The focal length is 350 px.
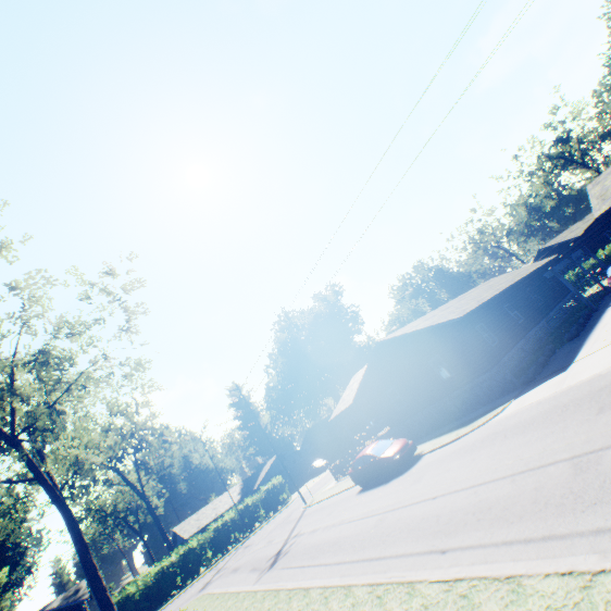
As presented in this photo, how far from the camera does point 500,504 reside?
27.4 ft

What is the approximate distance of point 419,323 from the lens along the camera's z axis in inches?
1012

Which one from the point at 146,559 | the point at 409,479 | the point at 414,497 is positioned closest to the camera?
the point at 414,497

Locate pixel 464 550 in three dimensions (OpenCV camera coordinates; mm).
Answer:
(3422, 5270, 7622)

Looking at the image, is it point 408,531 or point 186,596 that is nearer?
point 408,531

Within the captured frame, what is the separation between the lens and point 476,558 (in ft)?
23.3

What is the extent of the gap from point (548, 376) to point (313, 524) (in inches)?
588

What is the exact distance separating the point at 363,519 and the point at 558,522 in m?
9.95

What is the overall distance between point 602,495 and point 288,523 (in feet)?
84.3

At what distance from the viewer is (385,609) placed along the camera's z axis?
7.34m

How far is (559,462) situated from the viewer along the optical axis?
27.3 ft

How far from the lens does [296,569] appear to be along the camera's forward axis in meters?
14.7

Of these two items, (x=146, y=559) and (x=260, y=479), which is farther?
(x=146, y=559)

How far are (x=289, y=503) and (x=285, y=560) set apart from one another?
2399 cm

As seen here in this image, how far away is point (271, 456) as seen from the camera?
72306mm

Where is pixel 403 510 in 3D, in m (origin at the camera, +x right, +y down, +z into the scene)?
(3.46, 7.22, 12.44)

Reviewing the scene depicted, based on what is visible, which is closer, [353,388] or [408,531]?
[408,531]

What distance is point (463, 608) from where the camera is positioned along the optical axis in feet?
19.2

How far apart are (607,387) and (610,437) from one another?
3372 mm

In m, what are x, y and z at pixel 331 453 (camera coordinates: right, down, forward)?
(4.45, 26.11, 61.85)

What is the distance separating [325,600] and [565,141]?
64.8 metres

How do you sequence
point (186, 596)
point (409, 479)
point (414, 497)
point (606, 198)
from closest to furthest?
point (414, 497), point (409, 479), point (606, 198), point (186, 596)

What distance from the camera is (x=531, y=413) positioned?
12.8 m
